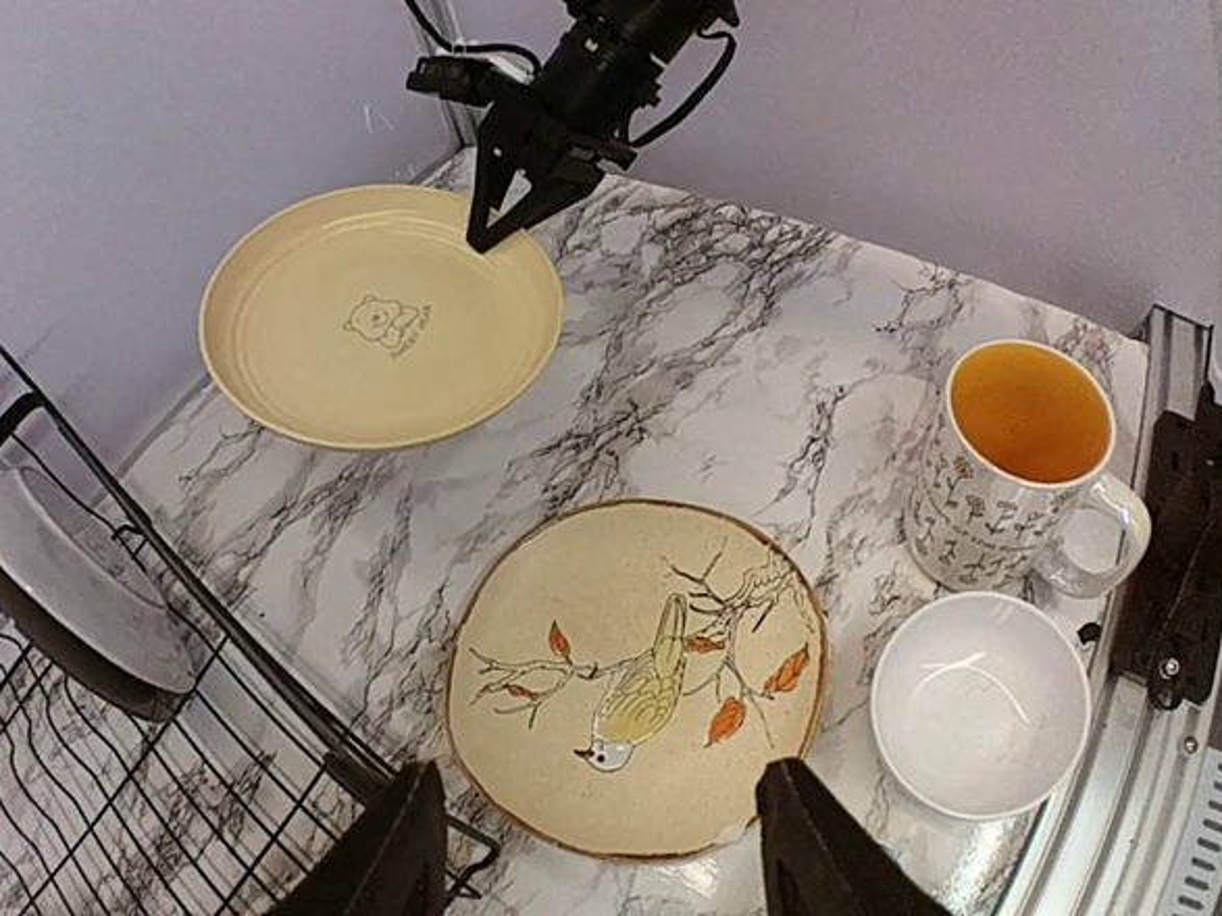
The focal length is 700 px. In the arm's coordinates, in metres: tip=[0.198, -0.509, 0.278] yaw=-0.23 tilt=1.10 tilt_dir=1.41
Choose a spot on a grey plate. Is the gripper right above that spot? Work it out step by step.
Grey plate: pixel (51, 565)
Where the gripper would land: (682, 875)
Gap right in the picture ~ -0.290 m
Gap up in the picture ~ 0.104 m
Picture right, in the arm's axes = (cos(yaw), sin(yaw)) = (cos(-0.23), sin(-0.23)) = (0.974, -0.228)
Picture up, in the arm's axes = (-sin(yaw), cos(yaw)) = (0.228, 0.974)
Move = gap right * picture right + gap up * picture up = -0.290 * (0.974, -0.228) + 0.104 * (0.228, 0.974) = (-0.259, 0.167) m
Target = tip + move = (0.198, -0.509) + (-0.259, 0.167) = (-0.061, -0.342) m
Length of the move = sqrt((-0.259)**2 + 0.167**2) = 0.308 m
Lined up (within 0.02 m)? 0.308 >= 0.02, so no
